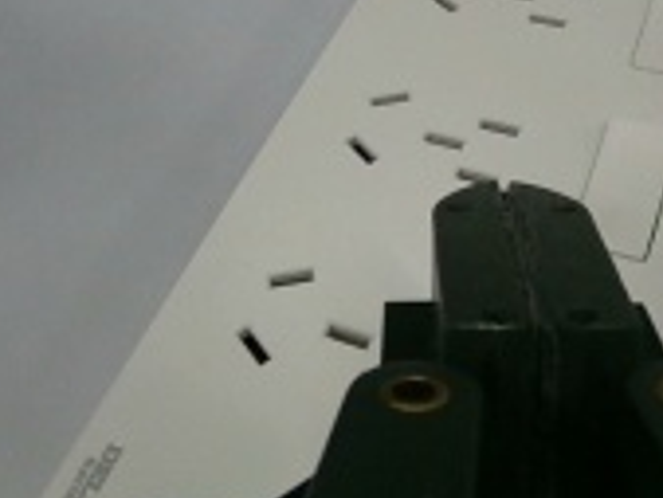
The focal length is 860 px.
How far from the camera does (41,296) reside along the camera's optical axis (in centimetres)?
19.0

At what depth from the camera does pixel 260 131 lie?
205 millimetres

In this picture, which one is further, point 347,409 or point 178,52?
point 178,52

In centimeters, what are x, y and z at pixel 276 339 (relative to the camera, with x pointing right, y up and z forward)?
(-0.9, -1.5, 14.6)

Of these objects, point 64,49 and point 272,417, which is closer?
point 272,417

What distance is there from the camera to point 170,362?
0.147 m

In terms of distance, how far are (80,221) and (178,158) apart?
0.085 feet

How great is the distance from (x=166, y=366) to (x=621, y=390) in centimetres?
9.1

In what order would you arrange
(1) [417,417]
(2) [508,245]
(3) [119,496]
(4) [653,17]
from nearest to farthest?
(1) [417,417] < (2) [508,245] < (3) [119,496] < (4) [653,17]

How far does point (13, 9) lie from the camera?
246mm

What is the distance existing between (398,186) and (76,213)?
0.082 m

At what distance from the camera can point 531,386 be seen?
0.256 ft

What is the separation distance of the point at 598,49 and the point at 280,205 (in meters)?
0.072

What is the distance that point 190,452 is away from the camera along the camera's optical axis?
0.451 ft

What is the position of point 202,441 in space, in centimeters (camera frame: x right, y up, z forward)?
(-2.0, -3.0, 13.8)

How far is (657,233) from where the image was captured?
141 mm

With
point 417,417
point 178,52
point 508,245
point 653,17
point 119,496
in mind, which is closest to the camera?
point 417,417

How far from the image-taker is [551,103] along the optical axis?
6.35 inches

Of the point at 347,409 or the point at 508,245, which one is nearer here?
the point at 347,409

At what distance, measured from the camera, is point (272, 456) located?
13.4cm

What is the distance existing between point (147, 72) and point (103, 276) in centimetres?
6.1

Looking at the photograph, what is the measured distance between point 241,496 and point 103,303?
2.79 inches

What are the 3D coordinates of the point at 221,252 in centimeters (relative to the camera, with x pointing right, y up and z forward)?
(-1.9, 0.0, 15.7)
